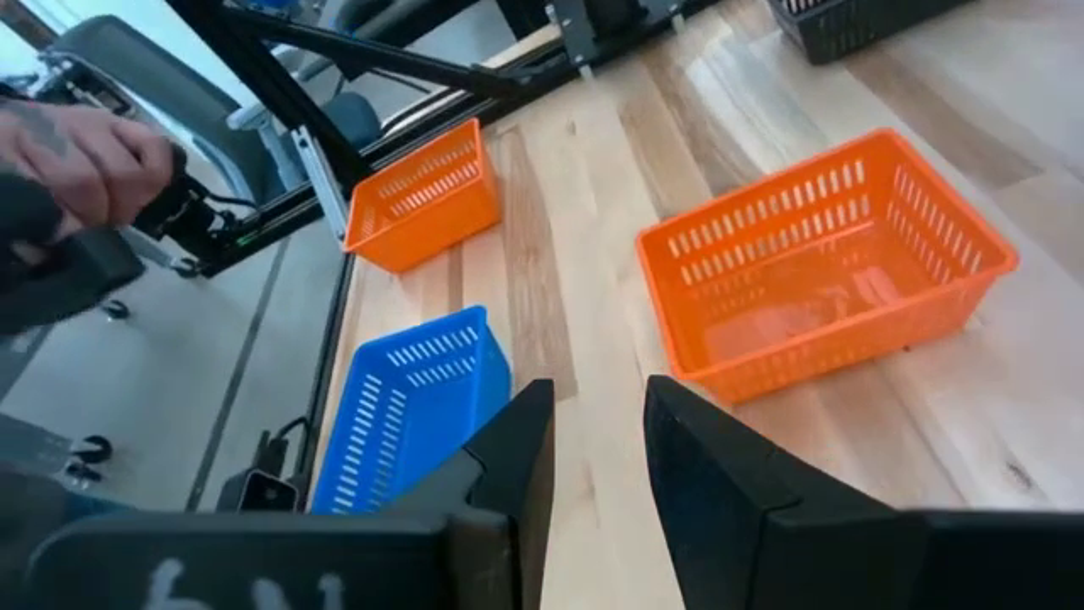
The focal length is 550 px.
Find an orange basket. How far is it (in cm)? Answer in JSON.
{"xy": [834, 265], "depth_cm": 32.4}
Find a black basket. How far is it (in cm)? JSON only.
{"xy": [834, 26], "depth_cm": 41.9}
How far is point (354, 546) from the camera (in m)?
0.035
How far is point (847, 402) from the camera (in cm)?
27.8
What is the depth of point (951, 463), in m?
0.243
